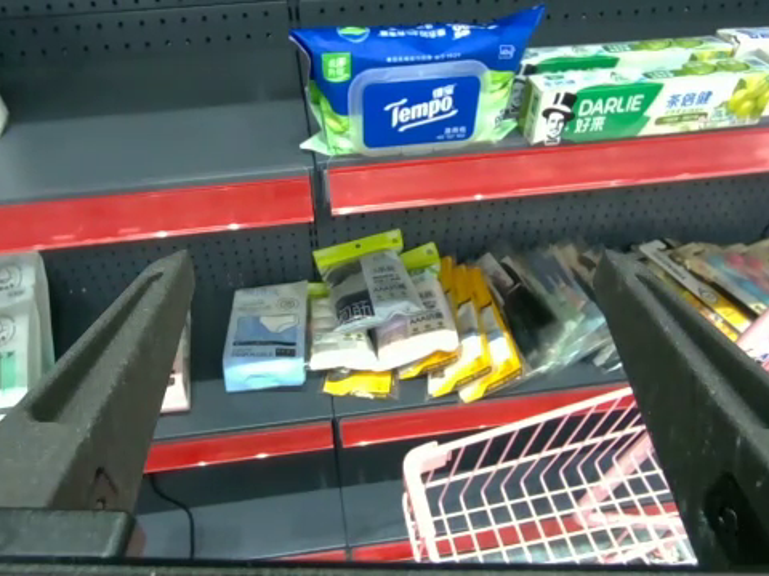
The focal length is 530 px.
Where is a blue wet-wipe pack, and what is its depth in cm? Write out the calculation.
Pixel: (410, 82)
Edge pixels: (307, 95), (515, 75)
Size in pixels = sqrt((515 - 307)^2 + (95 - 75)^2) = 209 px
Real size ≈ 16.8 cm
Depth = focal length * real size / size in pixels = 530 * 16.8 / 209 = 42.6 cm
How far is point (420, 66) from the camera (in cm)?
40.3
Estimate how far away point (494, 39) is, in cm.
40.3
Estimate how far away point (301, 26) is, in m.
0.654
